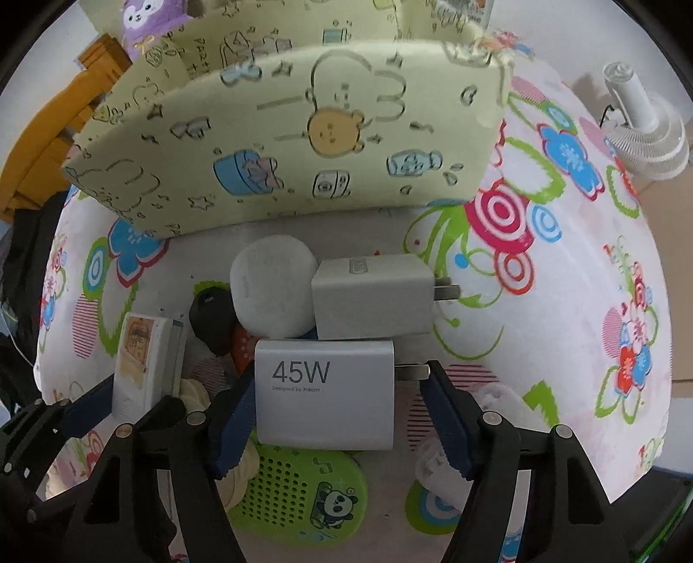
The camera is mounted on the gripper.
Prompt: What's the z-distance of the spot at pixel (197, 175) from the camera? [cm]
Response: 9.5 cm, roughly.

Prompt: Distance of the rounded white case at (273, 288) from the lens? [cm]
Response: Depth: 12.1 cm.

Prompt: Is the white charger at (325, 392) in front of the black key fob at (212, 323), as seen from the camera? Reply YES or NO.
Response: YES

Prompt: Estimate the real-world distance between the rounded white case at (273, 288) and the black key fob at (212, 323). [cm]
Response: 4.7 cm or so.

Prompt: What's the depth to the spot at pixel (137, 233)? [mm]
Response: 158 mm.

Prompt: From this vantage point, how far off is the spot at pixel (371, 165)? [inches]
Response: Roughly 3.9 in from the viewpoint.

